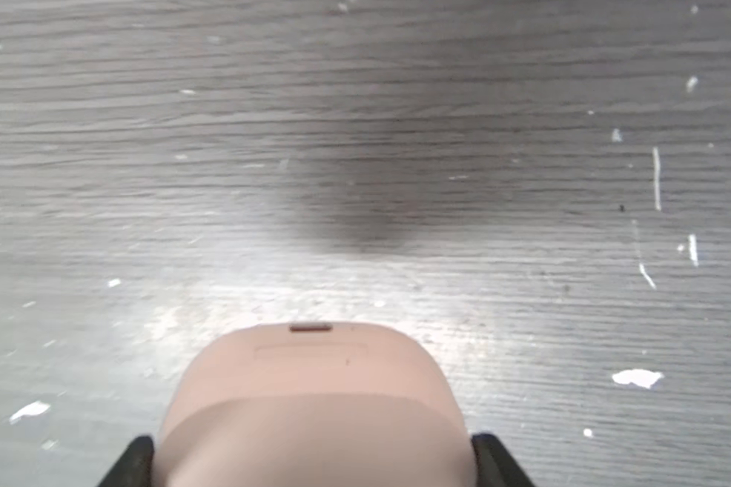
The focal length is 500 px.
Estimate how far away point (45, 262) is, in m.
0.177
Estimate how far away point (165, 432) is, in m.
0.088
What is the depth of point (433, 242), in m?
0.152
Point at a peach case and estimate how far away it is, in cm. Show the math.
Pixel: (313, 462)
Edges: (157, 453), (471, 446)
Size in the image = sqrt((471 - 157)^2 + (453 - 446)^2) = 314 px
Actual size ≈ 5.5 cm
Depth = focal length * actual size / size in the image = 500 * 5.5 / 314 = 8.8 cm
